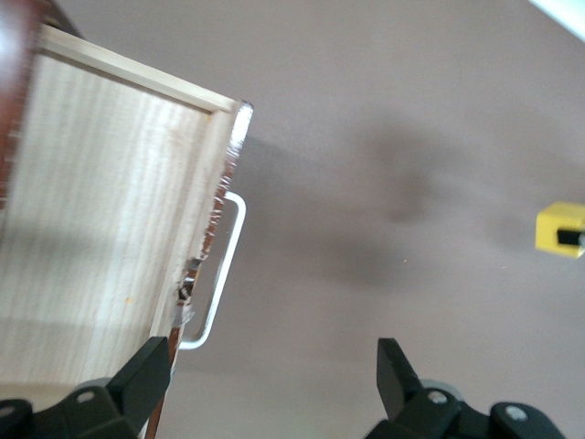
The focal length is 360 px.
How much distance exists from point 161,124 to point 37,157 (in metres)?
0.111

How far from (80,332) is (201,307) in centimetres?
17.3

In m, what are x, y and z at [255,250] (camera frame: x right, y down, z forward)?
(-0.058, 0.039, 0.518)

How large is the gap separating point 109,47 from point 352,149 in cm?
34.4

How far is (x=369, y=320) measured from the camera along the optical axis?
2.014 feet

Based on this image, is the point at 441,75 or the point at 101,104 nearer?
the point at 101,104

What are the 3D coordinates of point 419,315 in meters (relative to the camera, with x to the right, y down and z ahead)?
(0.228, 0.170, 0.649)

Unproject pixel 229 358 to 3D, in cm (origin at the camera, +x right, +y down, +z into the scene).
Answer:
(-10.0, 20.6, 53.7)

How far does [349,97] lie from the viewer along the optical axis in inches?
20.62

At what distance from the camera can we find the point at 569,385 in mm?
859

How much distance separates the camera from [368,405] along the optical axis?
0.651 meters

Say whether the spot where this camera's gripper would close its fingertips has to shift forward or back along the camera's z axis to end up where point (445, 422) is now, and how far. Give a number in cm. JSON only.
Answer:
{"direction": "back", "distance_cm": 7.0}

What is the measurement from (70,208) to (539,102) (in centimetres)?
77.2

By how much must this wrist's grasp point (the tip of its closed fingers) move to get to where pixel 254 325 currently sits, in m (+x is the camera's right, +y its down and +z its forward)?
(-0.052, 0.093, 0.376)

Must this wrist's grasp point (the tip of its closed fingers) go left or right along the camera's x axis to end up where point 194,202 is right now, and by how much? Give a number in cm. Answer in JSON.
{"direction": "left", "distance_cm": 8.8}

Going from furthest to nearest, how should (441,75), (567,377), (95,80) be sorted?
(567,377) > (441,75) > (95,80)

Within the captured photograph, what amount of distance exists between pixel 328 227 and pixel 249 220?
0.126m

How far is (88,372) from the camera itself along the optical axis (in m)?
0.364

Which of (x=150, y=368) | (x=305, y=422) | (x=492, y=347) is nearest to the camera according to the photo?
(x=150, y=368)

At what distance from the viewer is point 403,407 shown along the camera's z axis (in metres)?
0.111

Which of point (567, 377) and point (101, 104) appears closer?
point (101, 104)

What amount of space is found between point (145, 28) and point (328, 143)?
27.6 centimetres

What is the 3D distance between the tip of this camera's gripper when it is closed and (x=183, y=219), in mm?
227

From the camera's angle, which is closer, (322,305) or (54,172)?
(54,172)

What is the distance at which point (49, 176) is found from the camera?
32.0 cm

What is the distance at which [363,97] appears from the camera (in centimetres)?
53.1

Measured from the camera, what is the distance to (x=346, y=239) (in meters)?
0.567
